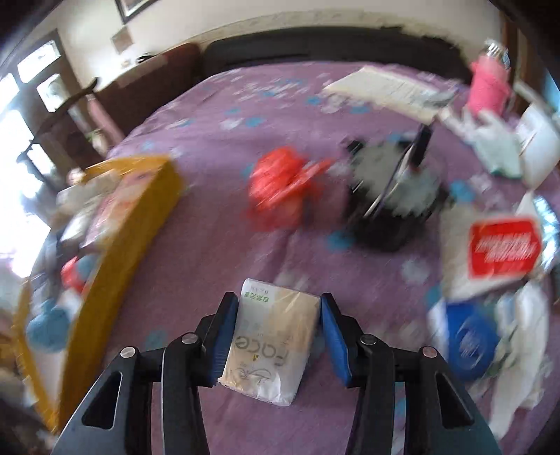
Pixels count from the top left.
Question: If I'm looking through this camera, how far away is point column 414, row 93 (inches)?
Answer: It's roughly 10.1 in from the lens.

Question: what's the gap in depth from the pale tissue pack at column 274, row 338 to the cloth at column 209, row 140
Give it in inches.
Answer: Something like 5.4 in.

Question: Between point column 155, row 253 and point column 101, row 181, how much farther out is the latter (inches)?
Answer: The gap is 2.2 in.

